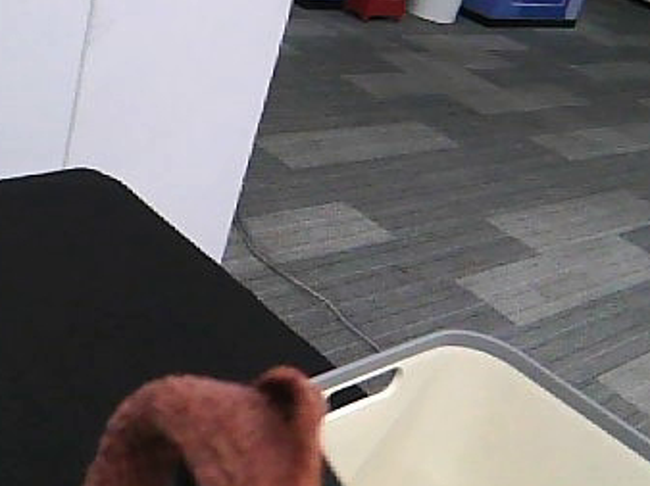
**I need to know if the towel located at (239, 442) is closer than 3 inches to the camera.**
No

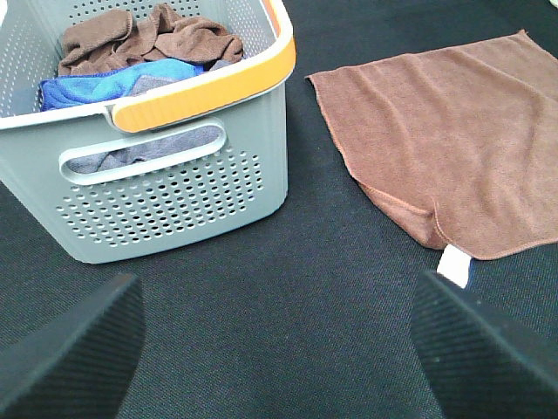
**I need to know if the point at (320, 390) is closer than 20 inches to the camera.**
Yes

